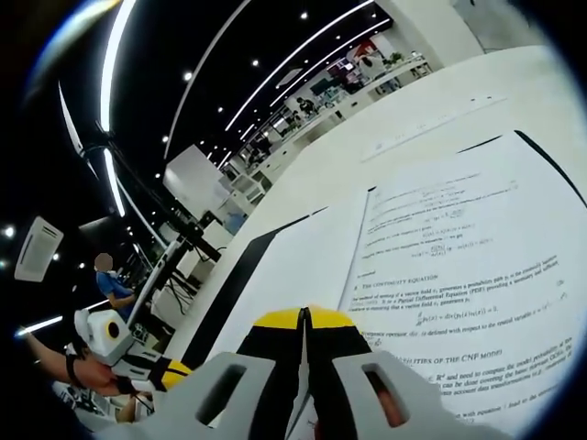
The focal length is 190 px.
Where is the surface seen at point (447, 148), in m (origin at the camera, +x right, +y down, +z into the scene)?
(0.164, -0.085, 0.159)

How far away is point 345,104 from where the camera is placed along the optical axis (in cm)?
181.5

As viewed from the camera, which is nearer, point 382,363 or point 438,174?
point 382,363

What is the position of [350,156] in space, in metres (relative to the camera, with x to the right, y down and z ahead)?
(0.101, -0.138, 0.364)

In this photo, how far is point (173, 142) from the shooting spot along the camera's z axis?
360.1 centimetres

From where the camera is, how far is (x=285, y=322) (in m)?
0.089

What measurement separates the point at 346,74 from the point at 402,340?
5129mm

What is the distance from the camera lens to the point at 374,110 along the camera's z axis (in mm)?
561

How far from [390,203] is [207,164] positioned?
16.450ft

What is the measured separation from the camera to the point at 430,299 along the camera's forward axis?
0.079 m

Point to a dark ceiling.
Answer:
[214,56]

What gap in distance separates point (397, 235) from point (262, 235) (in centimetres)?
30.0

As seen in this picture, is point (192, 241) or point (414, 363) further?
point (192, 241)

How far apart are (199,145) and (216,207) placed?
2097 mm

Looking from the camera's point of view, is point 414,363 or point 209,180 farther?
point 209,180

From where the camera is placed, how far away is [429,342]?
6.3 cm

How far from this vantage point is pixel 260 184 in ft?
10.056

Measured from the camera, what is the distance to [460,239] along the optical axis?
3.39 inches
